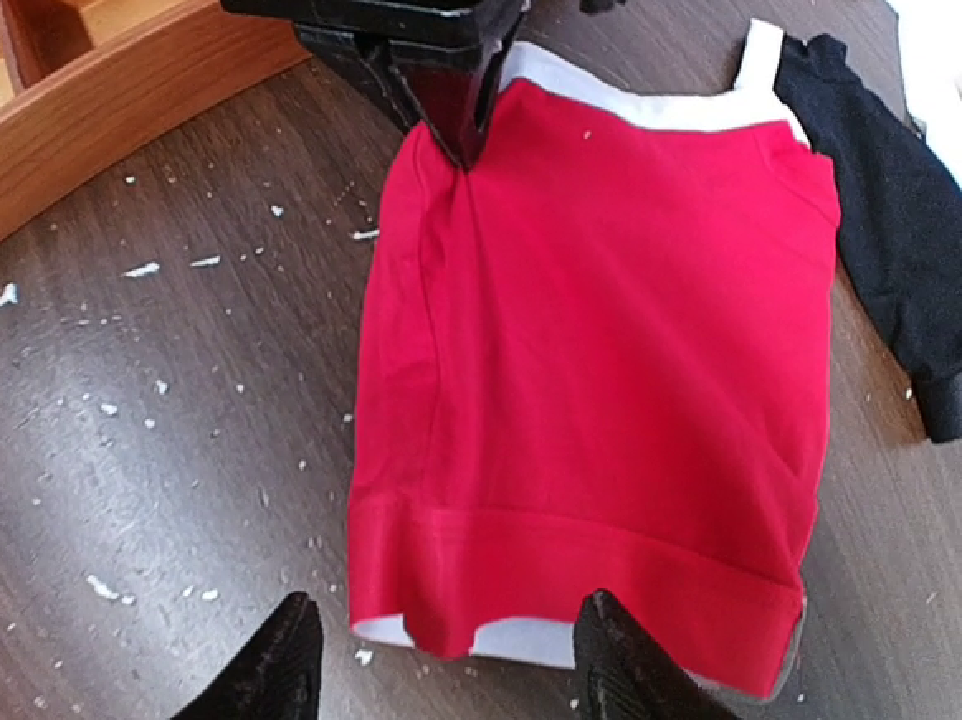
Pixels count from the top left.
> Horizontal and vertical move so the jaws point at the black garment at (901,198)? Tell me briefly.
Just 22 cm right and 6 cm up.
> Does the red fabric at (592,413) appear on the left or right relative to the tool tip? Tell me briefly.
Right.
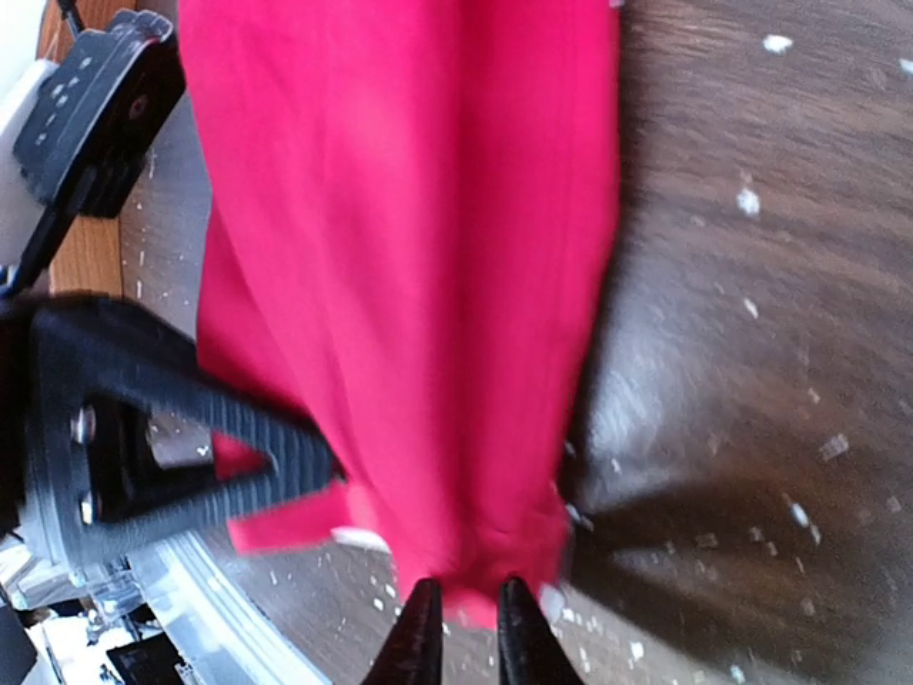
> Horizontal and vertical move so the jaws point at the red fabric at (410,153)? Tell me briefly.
Just 1 cm left and 8 cm up.
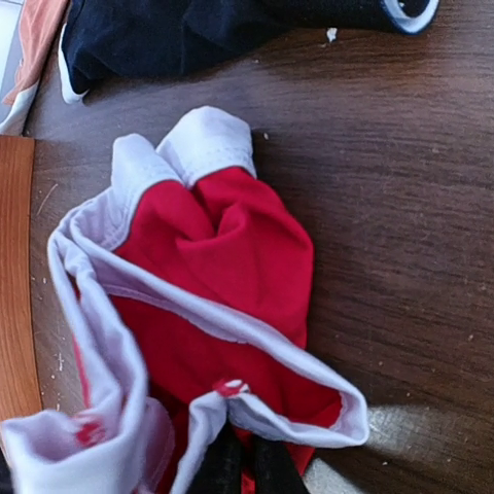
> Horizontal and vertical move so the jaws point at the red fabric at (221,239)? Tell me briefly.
Just 1 cm left and 6 cm up.
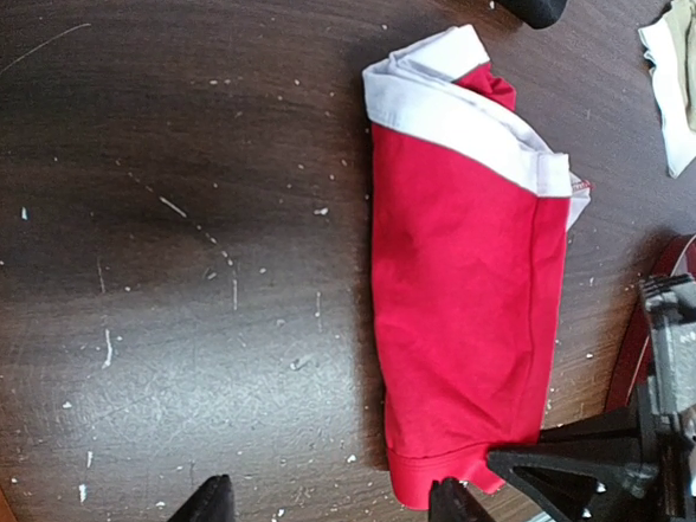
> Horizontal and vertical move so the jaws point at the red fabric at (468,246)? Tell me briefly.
Just 6 cm right and 4 cm up.
